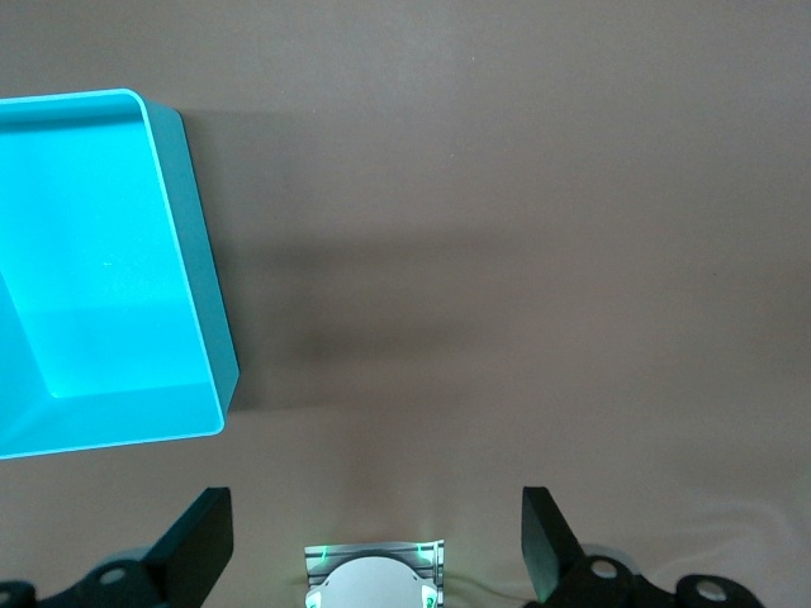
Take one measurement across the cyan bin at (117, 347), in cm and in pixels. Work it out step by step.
Physical size ≈ 32.9 cm
Opposite edges: (90, 91), (121, 443)
Size in pixels = √((121 − 90)² + (443 − 91)²) = 353 px
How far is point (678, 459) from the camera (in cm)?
68.0
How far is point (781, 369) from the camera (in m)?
0.639
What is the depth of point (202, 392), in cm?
56.2
